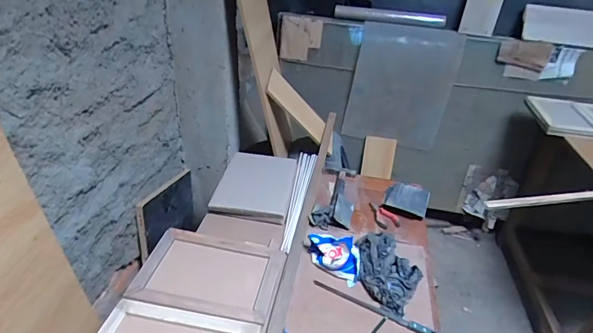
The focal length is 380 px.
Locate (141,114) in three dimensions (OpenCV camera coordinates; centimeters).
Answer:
(-48.4, -16.4, 120.2)

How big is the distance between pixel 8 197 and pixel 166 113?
665mm

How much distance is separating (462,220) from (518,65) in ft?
2.917

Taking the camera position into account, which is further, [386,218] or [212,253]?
[386,218]

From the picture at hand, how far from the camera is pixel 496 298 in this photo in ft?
6.126

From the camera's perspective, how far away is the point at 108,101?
104.9 cm

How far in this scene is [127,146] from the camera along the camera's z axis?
3.789 ft

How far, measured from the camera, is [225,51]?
4.200 feet

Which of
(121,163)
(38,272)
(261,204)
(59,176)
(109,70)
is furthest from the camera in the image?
(261,204)

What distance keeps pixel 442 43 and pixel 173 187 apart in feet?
4.794

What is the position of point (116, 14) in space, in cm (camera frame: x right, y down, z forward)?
(-47.8, -40.2, 101.8)

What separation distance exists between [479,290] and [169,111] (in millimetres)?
1654

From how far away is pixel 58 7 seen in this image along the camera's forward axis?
82.6 cm

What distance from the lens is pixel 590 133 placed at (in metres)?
1.643

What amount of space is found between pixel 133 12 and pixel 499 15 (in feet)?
5.966

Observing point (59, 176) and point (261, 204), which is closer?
point (59, 176)

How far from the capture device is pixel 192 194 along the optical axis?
1.597 m

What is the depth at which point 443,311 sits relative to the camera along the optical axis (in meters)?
1.678

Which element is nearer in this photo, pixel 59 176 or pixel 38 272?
pixel 38 272

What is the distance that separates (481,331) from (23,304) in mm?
1668

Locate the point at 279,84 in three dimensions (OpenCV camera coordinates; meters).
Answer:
(-0.062, -0.291, 1.367)

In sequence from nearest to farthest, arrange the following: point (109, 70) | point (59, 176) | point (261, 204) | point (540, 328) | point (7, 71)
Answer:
point (7, 71), point (59, 176), point (109, 70), point (261, 204), point (540, 328)

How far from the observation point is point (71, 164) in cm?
93.7
